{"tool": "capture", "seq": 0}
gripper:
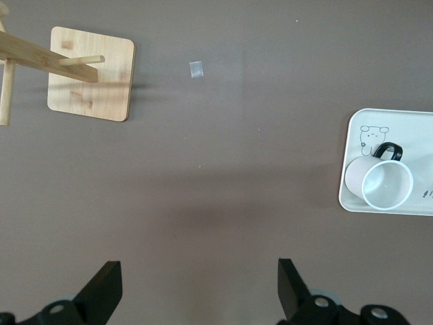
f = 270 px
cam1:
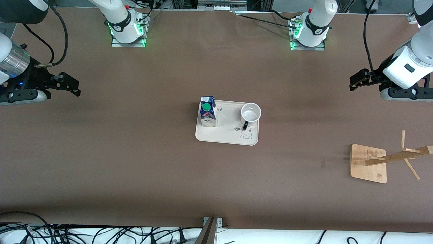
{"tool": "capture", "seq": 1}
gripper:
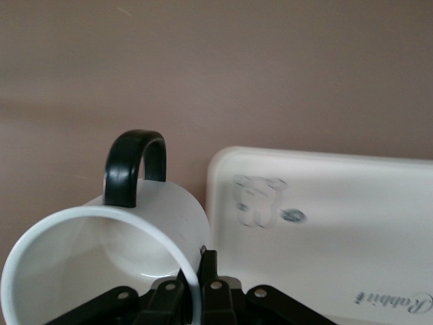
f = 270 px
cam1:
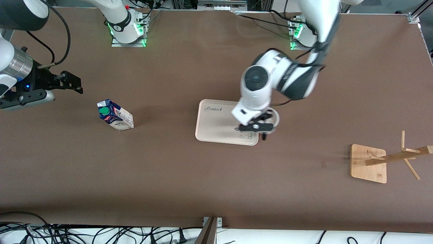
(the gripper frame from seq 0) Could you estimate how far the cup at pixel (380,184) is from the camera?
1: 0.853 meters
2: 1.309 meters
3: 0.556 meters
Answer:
3
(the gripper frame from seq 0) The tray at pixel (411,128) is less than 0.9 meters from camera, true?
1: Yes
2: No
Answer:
1
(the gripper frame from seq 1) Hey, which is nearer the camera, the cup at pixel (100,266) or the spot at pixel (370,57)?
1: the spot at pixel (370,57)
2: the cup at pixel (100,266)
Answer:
2
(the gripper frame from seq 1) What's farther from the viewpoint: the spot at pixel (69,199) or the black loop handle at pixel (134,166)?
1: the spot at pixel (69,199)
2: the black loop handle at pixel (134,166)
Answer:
1
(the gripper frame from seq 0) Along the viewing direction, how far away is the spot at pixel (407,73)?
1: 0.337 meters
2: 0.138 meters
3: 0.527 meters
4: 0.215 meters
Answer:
3
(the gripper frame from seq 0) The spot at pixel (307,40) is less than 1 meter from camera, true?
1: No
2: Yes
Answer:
2
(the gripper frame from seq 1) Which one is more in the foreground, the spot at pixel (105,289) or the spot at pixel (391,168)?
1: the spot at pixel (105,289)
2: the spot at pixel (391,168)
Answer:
1
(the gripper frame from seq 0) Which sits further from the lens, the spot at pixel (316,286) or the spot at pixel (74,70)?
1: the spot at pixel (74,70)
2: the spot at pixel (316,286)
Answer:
2
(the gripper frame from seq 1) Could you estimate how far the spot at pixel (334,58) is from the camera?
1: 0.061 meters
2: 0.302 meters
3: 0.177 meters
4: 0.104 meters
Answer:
2
